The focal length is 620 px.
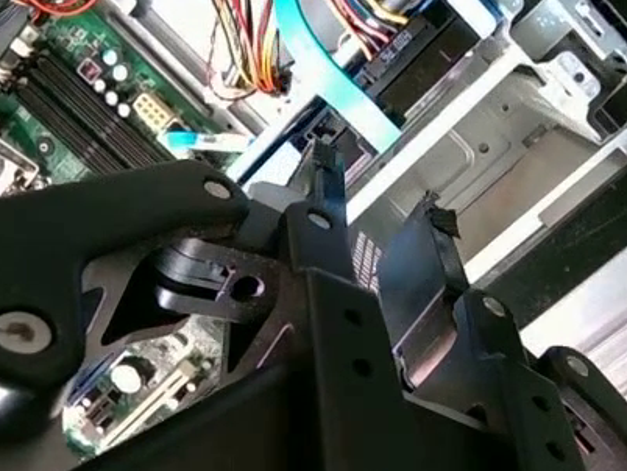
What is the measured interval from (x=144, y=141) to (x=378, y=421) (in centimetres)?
31.2

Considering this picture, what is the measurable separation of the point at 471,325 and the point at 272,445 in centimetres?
5.4

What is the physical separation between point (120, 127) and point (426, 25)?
220 mm

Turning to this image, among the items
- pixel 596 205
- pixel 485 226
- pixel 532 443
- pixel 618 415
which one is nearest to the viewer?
pixel 532 443

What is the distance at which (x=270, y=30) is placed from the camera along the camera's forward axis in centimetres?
28.2

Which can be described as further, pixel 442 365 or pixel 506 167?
pixel 506 167

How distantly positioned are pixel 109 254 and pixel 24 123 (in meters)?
0.326

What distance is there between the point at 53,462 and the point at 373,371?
39 millimetres

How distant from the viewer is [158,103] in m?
0.349

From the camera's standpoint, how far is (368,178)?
21.2 centimetres

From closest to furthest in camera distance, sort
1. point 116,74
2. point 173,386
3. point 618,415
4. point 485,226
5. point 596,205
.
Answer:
point 618,415 → point 596,205 → point 485,226 → point 116,74 → point 173,386

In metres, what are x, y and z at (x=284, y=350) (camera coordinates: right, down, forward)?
(-0.004, 0.017, 0.090)

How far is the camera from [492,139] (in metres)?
0.348

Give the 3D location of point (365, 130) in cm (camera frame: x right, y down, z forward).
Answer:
(1.7, -3.3, 19.5)

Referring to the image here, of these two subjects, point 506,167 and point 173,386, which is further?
point 173,386

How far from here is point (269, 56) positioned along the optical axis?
0.289 metres

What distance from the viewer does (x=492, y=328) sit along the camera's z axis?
0.113 meters

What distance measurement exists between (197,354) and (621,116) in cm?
29.7

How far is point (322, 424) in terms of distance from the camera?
69mm

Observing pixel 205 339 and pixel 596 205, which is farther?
pixel 205 339

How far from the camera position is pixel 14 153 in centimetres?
37.1

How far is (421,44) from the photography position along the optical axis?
197 mm

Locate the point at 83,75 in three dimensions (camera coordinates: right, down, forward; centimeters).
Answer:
(-12.8, -8.9, 35.0)
